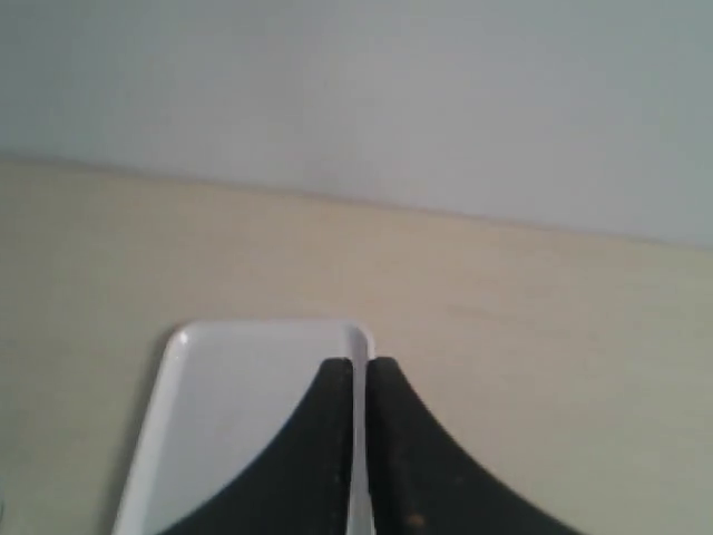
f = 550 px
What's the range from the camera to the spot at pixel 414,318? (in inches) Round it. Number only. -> 22
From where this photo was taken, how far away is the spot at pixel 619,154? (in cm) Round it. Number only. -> 54
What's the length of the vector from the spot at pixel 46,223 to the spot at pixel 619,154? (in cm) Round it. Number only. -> 64
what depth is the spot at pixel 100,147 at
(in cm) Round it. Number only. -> 69
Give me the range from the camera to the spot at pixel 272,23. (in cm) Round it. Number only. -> 51
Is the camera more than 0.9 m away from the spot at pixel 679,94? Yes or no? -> no
